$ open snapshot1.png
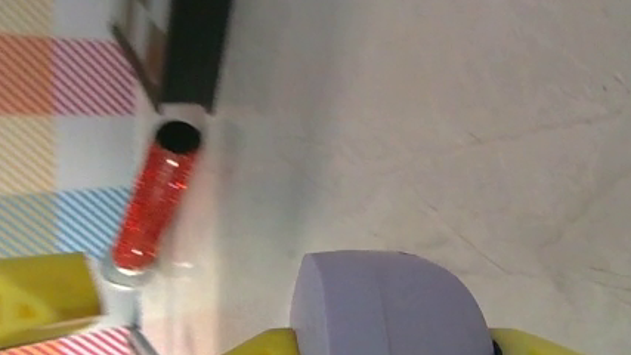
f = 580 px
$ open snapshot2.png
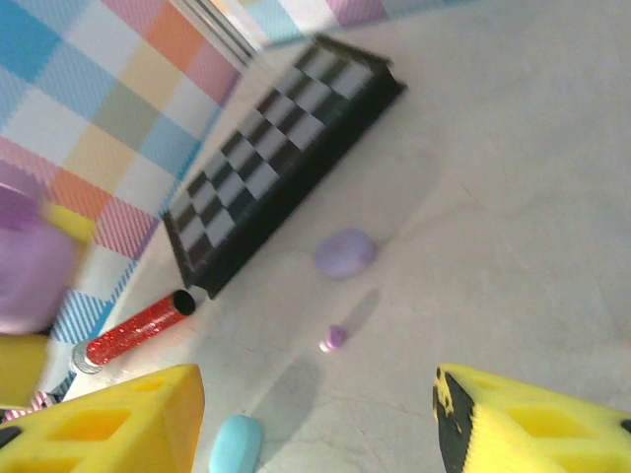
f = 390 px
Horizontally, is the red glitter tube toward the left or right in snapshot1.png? Left.
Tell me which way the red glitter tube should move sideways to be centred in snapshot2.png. Right.
